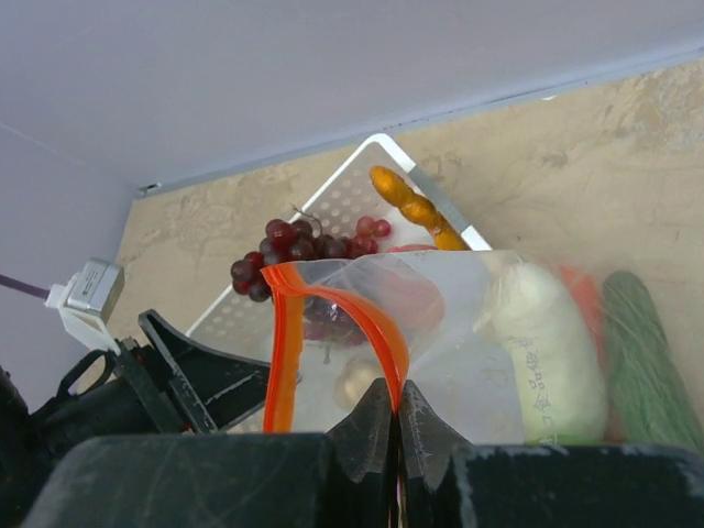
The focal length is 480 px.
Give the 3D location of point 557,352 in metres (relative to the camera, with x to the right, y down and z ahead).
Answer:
(0.113, 0.049, 0.251)

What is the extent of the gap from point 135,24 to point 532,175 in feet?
1.32

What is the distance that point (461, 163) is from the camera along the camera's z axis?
46.9cm

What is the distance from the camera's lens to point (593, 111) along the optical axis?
40.1 cm

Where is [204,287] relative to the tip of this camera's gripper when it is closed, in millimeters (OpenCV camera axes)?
(-206, -7, 506)

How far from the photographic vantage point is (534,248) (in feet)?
1.29

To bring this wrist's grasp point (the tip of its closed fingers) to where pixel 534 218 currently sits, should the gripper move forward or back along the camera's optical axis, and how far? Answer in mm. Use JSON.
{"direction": "forward", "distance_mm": 258}

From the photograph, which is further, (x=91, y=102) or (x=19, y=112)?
(x=19, y=112)

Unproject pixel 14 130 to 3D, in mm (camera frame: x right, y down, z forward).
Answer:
(-482, -192, 738)

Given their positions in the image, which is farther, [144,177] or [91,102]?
[144,177]

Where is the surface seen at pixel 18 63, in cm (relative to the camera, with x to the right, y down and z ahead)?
(-37.2, -22.5, 57.5)

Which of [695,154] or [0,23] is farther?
[0,23]

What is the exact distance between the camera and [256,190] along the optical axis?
0.65 meters

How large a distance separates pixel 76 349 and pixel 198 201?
1.007ft

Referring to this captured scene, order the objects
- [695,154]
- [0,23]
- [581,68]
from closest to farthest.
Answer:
[695,154] < [581,68] < [0,23]

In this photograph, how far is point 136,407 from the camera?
12.54 inches

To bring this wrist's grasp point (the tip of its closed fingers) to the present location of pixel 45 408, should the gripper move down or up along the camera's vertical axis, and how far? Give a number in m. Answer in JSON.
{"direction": "down", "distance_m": 0.056}

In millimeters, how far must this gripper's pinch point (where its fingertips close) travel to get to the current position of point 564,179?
324

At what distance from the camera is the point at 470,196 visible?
1.476 feet

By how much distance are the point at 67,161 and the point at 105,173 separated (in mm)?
54

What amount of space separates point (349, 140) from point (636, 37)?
0.32m

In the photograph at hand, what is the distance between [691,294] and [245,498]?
37.5cm

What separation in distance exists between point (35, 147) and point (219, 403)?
2.073 feet

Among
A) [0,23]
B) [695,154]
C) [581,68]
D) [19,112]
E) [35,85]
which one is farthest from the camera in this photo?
[19,112]

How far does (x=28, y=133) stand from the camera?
2.434 feet

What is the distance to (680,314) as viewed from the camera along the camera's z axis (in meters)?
0.31

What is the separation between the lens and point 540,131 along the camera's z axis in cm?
42.6
